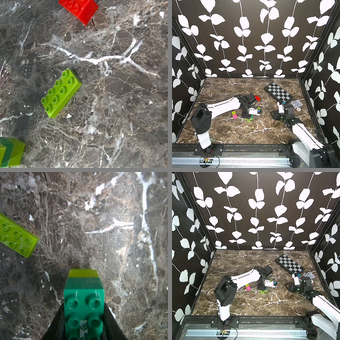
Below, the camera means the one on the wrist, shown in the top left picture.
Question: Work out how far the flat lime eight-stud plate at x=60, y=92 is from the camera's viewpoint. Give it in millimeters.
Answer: 234 mm or so.

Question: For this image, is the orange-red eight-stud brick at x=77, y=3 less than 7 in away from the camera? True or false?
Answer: False

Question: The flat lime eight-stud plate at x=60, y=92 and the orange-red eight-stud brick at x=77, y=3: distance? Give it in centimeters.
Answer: ~12 cm

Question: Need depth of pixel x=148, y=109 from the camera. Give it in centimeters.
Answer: That's 16 cm.

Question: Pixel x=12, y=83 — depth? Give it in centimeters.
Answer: About 34 cm.

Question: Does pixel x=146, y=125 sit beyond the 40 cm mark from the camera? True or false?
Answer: False

